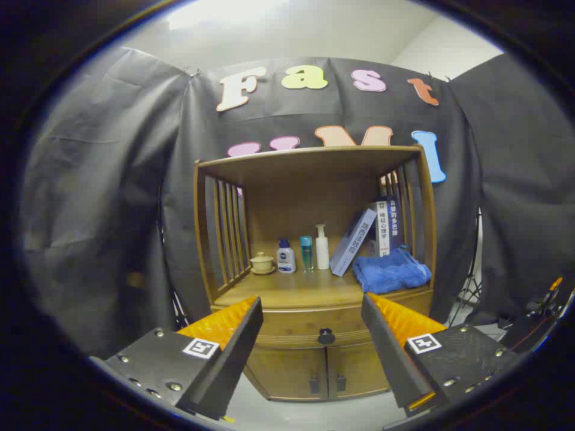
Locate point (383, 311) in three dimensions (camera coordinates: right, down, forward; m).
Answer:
(0.060, 0.071, 0.101)

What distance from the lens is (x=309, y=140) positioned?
2.589 feet

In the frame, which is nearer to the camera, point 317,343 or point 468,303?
point 317,343

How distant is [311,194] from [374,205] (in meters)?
0.259

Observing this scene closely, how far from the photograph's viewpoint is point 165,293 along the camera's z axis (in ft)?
2.137

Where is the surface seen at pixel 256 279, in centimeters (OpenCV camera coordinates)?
(-10.8, 24.1, 61.9)

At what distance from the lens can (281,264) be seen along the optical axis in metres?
0.670

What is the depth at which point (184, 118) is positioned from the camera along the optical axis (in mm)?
788

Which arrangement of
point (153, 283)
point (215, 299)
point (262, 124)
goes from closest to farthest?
point (215, 299) → point (153, 283) → point (262, 124)

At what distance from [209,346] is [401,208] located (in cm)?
61.6

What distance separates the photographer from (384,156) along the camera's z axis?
1.455 ft

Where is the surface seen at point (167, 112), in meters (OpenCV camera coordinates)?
(-0.652, -0.615, 0.739)

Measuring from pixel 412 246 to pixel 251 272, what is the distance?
0.565 meters

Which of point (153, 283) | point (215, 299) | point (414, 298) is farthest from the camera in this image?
point (153, 283)

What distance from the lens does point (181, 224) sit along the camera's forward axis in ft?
2.461

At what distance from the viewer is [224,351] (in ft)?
0.216

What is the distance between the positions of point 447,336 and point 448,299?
1197 mm

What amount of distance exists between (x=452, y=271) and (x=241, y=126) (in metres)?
1.373

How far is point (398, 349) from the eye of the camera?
0.182 feet

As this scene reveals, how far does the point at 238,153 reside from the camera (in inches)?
32.33

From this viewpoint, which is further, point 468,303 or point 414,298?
point 468,303

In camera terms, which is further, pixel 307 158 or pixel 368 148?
pixel 307 158

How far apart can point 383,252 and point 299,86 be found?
38.15 inches
